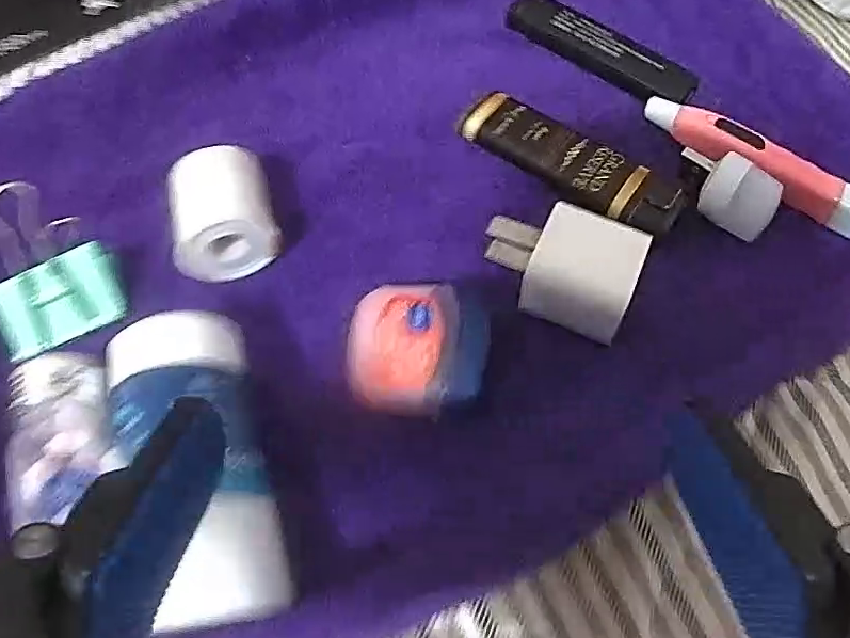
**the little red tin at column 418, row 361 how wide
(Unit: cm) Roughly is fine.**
I'd say 4 centimetres.

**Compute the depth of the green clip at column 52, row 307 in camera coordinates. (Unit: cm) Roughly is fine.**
Around 18 centimetres.

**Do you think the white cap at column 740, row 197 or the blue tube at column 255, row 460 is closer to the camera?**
Looks like the blue tube.

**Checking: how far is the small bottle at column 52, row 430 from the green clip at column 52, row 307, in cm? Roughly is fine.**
It's about 5 centimetres.

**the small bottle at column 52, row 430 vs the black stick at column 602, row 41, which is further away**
Looks like the black stick.

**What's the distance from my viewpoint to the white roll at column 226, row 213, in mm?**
Somewhere near 179 millimetres.

